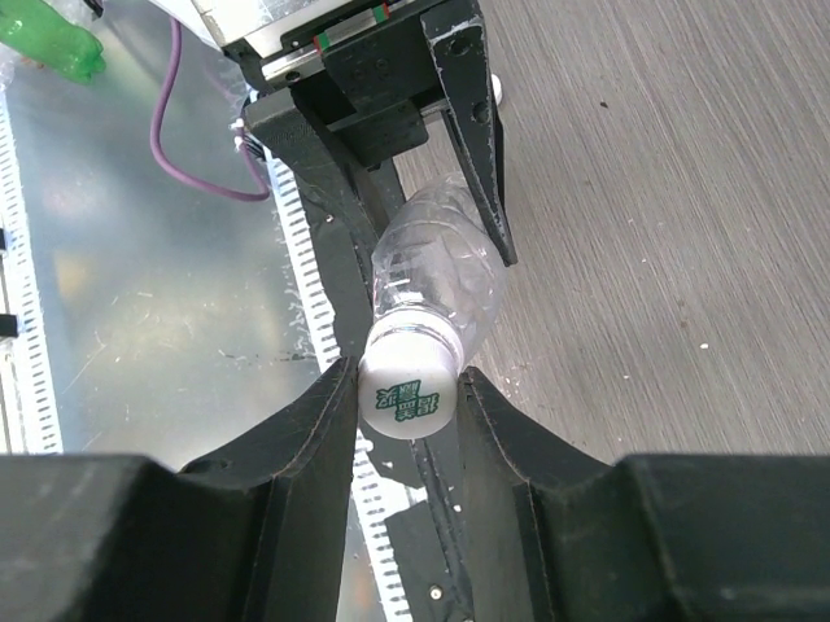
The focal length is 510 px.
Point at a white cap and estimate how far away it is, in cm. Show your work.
Location: (413, 359)
Edge pixels: (399, 438), (420, 311)
Size in the image = sqrt((420 - 399)**2 + (438 - 311)**2) = 129 px
Physical size ~ 3.9 cm
Depth = focal length * physical size / size in the image = 510 * 3.9 / 129 = 15.4 cm
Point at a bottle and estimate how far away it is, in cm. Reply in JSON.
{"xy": [442, 337], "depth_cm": 15.4}
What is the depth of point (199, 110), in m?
0.557
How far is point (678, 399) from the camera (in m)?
0.390
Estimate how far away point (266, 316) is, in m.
0.503
